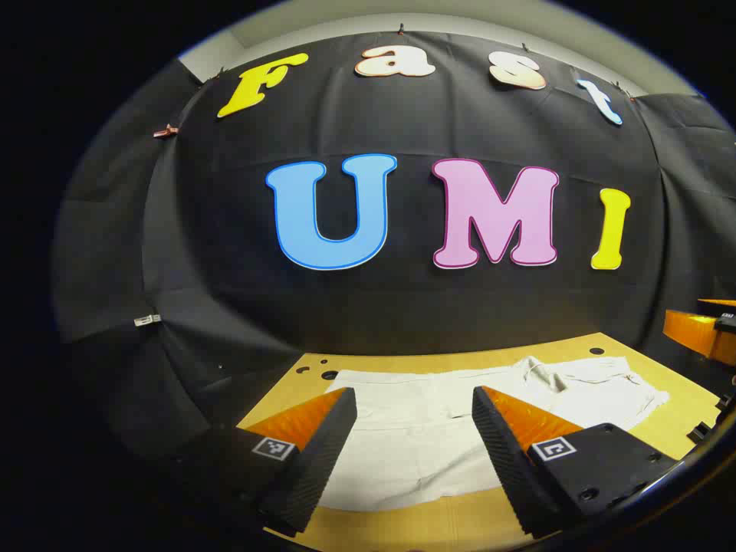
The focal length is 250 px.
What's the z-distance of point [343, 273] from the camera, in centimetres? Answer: approx. 61.6 centimetres
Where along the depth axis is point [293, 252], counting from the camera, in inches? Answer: approx. 23.9 inches
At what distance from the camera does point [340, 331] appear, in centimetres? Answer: approx. 68.3 centimetres
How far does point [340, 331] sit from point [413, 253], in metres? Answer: approx. 0.325 metres
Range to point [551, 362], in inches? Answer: approx. 19.6 inches
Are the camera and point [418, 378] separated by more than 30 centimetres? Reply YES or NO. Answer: YES
